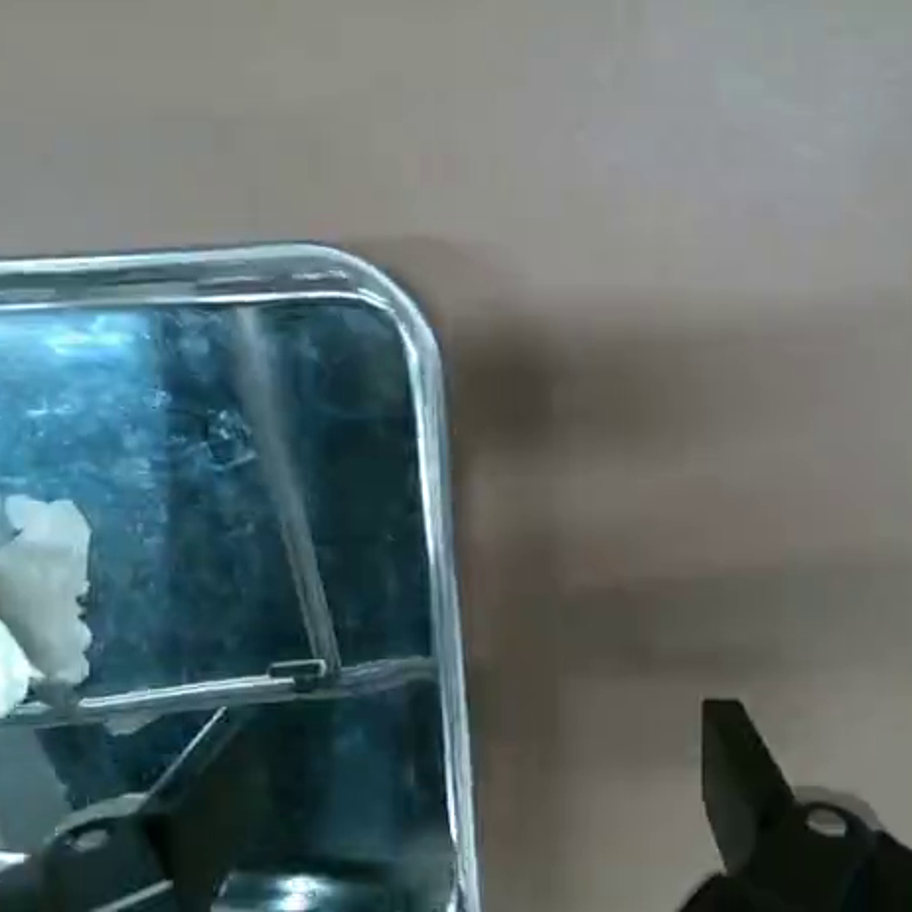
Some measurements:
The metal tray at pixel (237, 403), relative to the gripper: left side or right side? Left for the metal tray at pixel (237, 403).
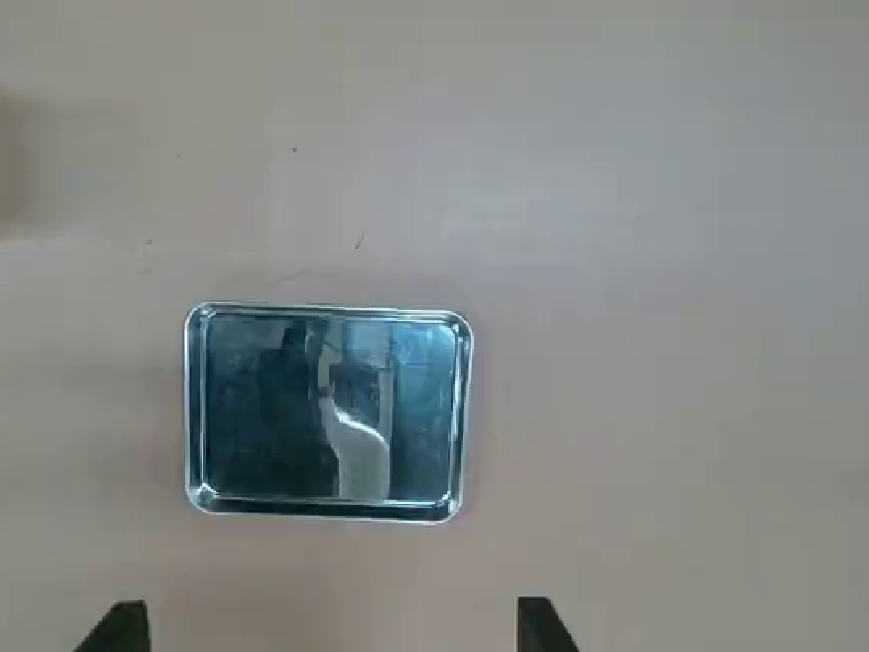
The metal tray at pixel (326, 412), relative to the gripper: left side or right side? Left for the metal tray at pixel (326, 412).
